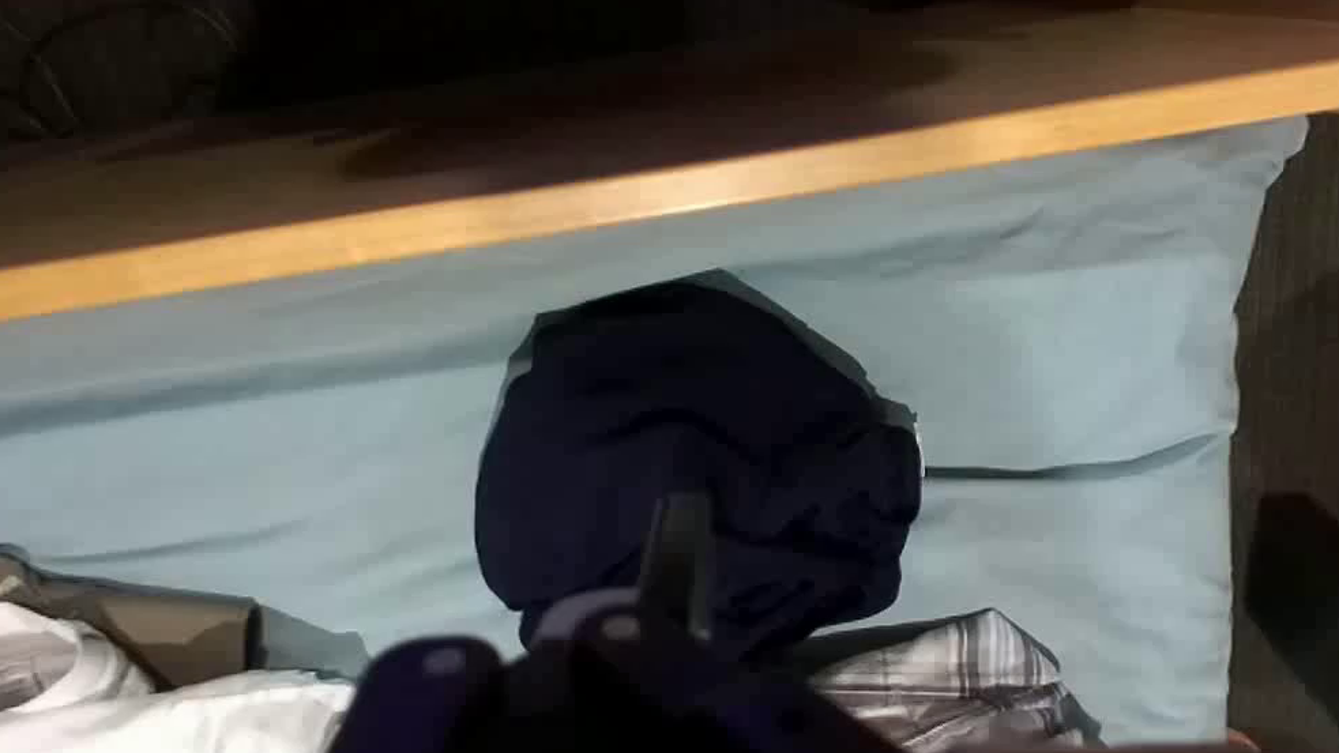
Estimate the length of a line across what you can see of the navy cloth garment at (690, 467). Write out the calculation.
Real span ≈ 24.8 cm
Edges: (484, 452), (918, 485)
Span in pixels = sqrt((918 - 484)^2 + (485 - 452)^2) = 435 px
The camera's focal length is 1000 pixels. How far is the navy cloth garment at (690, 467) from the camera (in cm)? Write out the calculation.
Depth = focal length * real span / span in pixels = 1000 * 24.8 / 435 = 57.0 cm
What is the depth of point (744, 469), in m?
0.57
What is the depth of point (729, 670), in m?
0.10
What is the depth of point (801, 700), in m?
0.10
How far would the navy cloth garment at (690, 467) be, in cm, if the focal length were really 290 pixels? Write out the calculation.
Depth = focal length * real span / span in pixels = 290 * 24.8 / 435 = 16.5 cm
